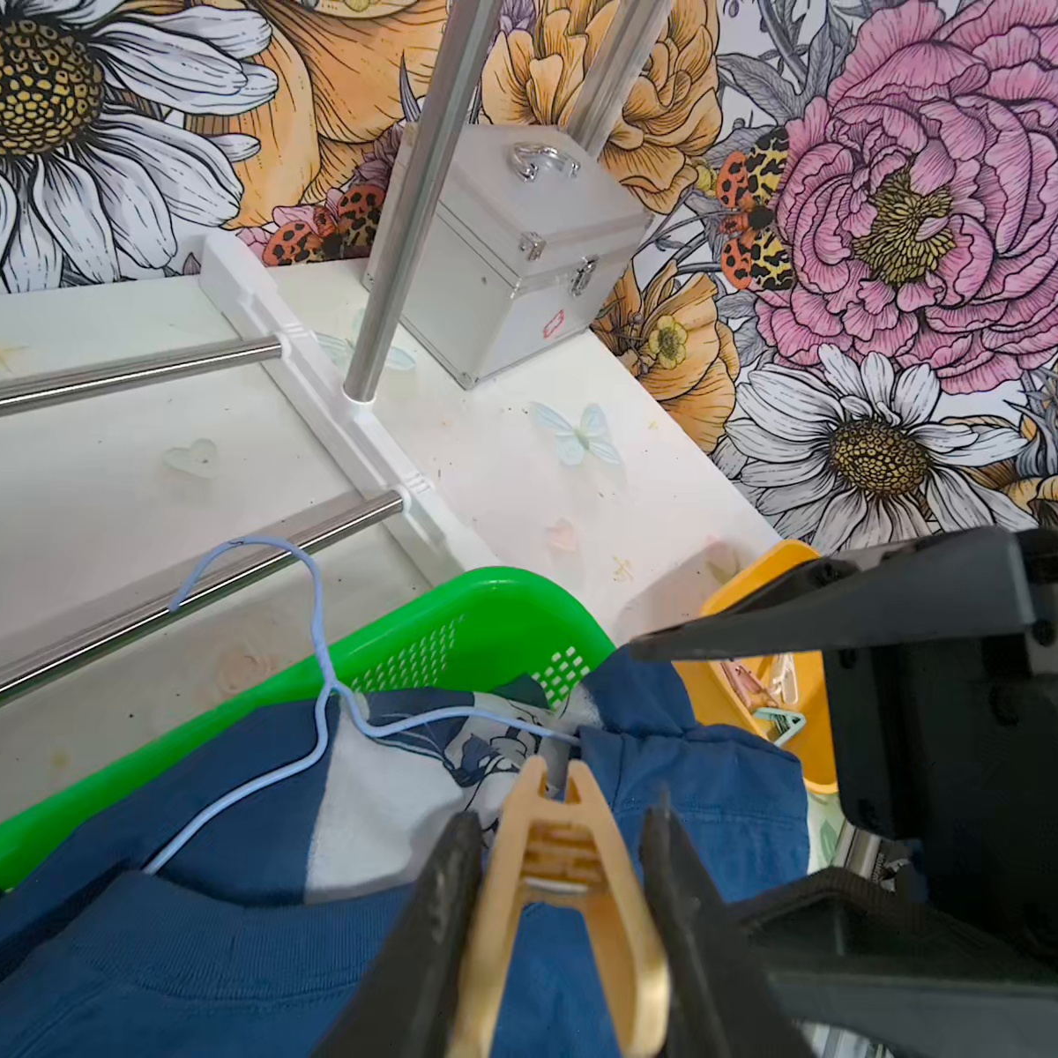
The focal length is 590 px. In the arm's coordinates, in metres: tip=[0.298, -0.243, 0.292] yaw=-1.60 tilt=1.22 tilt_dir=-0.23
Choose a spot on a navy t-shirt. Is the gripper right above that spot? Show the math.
Navy t-shirt: pixel (123, 972)
Where the gripper would land: (569, 847)
Error right in the picture ~ -0.064 m
Error up in the picture ~ -0.007 m
Picture right, in the arm's axes = (cos(yaw), sin(yaw)) = (cos(-1.60), sin(-1.60)) = (-0.029, -1.000)
Picture up, in the arm's axes = (-sin(yaw), cos(yaw)) = (1.000, -0.029)
Move = error right * picture right + error up * picture up = -0.064 * (-0.029, -1.000) + (-0.007) * (1.000, -0.029) = (-0.005, 0.064) m
New position = tip + move = (0.298, -0.243) + (-0.005, 0.064) = (0.293, -0.179) m
Distance to move = sqrt((-0.005)**2 + 0.064**2) = 0.064 m
Lined up (within 0.02 m)? 0.064 >= 0.02, so no
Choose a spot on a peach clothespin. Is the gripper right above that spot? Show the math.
Peach clothespin: pixel (563, 878)
Where the gripper would land: (569, 847)
Error right in the picture ~ -0.003 m
Error up in the picture ~ -0.005 m
Picture right, in the arm's axes = (cos(yaw), sin(yaw)) = (cos(-1.60), sin(-1.60)) = (-0.029, -1.000)
Picture up, in the arm's axes = (-sin(yaw), cos(yaw)) = (1.000, -0.029)
Move = error right * picture right + error up * picture up = -0.003 * (-0.029, -1.000) + (-0.005) * (1.000, -0.029) = (-0.005, 0.003) m
New position = tip + move = (0.298, -0.243) + (-0.005, 0.003) = (0.293, -0.240) m
Distance to move = sqrt((-0.005)**2 + 0.003**2) = 0.006 m
Lined up (within 0.02 m)? 0.006 < 0.02, so yes
